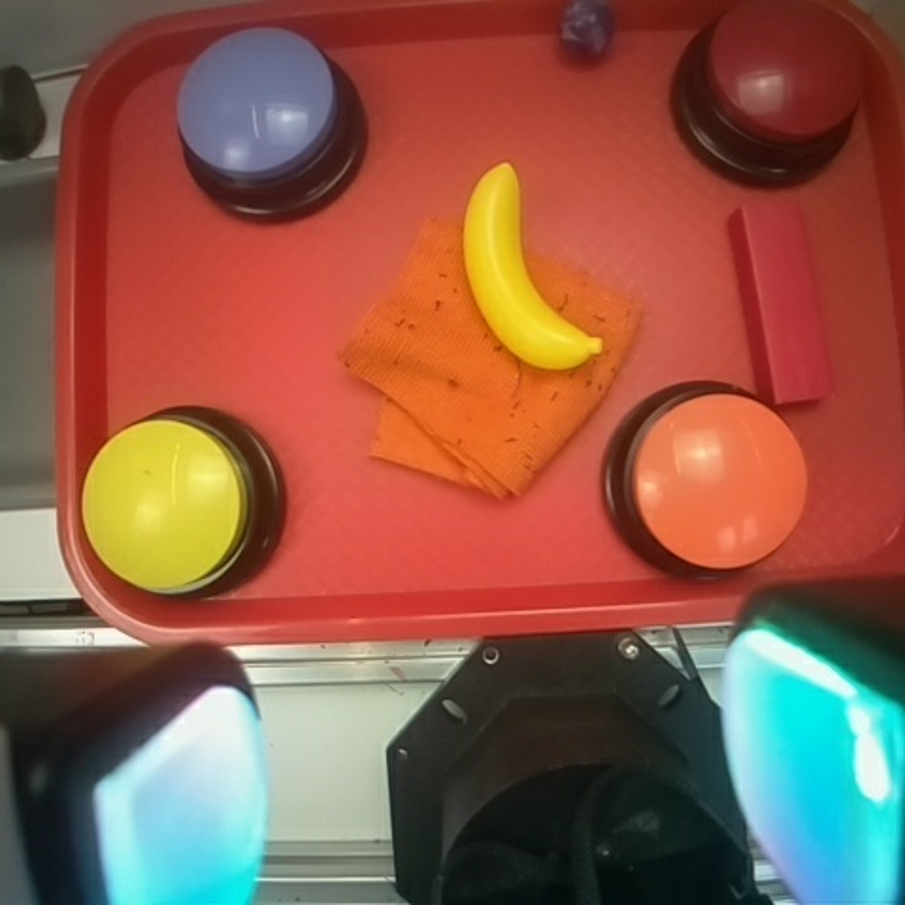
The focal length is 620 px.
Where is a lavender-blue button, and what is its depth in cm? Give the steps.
Pixel: (263, 106)
Endpoints: (199, 57), (335, 193)
Apparent size = √((335 - 199)² + (193 - 57)²) = 192 px
True size ≈ 8.3 cm
Depth = focal length · true size / apparent size = 620 · 8.3 / 192 = 26.8 cm
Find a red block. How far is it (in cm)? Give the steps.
Pixel: (777, 304)
Endpoints: (762, 205), (798, 401)
Apparent size = √((798 - 762)² + (401 - 205)²) = 199 px
True size ≈ 8.9 cm
Depth = focal length · true size / apparent size = 620 · 8.9 / 199 = 27.7 cm
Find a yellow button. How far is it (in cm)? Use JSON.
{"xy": [164, 502], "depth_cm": 24.7}
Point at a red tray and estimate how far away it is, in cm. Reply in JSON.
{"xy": [127, 283], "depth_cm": 28.8}
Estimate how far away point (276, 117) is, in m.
0.259
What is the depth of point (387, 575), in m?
0.279
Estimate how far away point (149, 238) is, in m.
0.288
